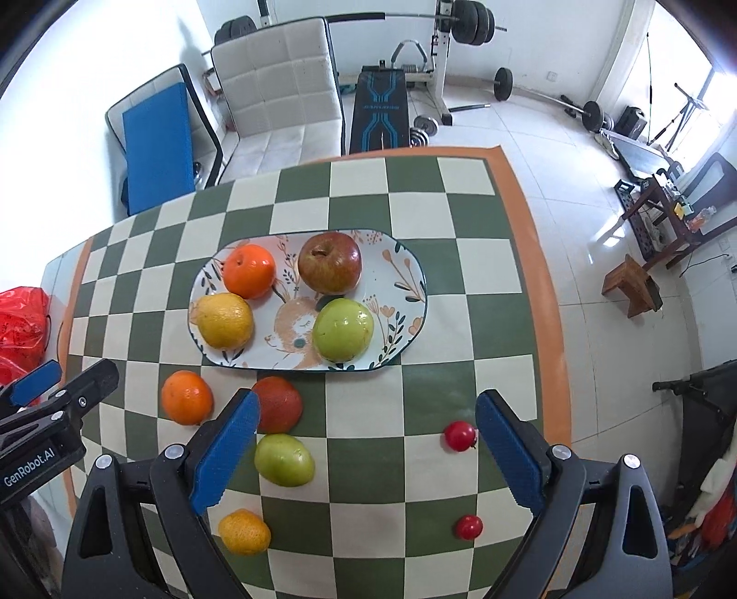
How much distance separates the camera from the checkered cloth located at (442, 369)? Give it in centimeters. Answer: It's about 28.4cm away.
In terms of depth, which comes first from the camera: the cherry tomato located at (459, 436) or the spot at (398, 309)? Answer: The nearer one is the cherry tomato located at (459, 436).
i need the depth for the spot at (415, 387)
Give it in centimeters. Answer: 28.1cm.
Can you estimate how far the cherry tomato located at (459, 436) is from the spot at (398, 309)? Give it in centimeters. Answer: I get 14.3cm.
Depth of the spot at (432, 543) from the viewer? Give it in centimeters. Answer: It's about 22.5cm away.
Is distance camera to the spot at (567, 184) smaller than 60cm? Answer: No
